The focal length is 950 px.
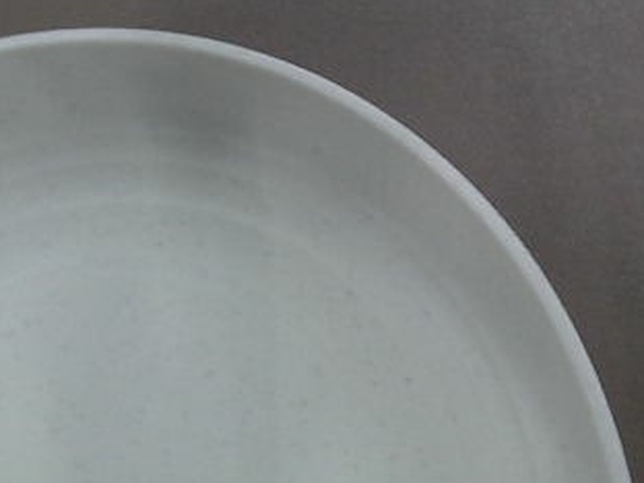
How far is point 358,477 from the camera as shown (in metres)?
0.179

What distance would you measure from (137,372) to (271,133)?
54mm

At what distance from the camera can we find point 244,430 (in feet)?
0.610

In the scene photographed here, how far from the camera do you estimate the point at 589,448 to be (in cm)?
15.4

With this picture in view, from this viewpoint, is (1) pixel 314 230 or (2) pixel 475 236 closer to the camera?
(2) pixel 475 236

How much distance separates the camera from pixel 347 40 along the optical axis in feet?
0.663

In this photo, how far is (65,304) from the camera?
0.650ft

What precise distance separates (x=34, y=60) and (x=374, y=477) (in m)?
0.101

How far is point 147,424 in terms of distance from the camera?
190 millimetres

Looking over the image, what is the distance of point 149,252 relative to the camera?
196 mm

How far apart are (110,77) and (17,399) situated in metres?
0.066

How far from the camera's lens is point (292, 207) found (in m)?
0.186

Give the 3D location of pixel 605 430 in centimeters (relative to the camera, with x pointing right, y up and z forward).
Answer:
(4.6, -3.1, 15.1)

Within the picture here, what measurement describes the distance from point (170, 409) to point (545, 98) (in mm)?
97

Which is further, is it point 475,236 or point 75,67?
point 75,67

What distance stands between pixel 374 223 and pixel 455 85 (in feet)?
0.125

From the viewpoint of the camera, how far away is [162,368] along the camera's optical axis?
19.2 centimetres

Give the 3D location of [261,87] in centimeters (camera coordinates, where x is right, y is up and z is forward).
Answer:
(-1.1, 2.8, 17.7)

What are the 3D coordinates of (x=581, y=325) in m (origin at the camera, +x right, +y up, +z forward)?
(0.050, -0.016, 0.181)

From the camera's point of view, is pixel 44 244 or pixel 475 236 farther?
pixel 44 244
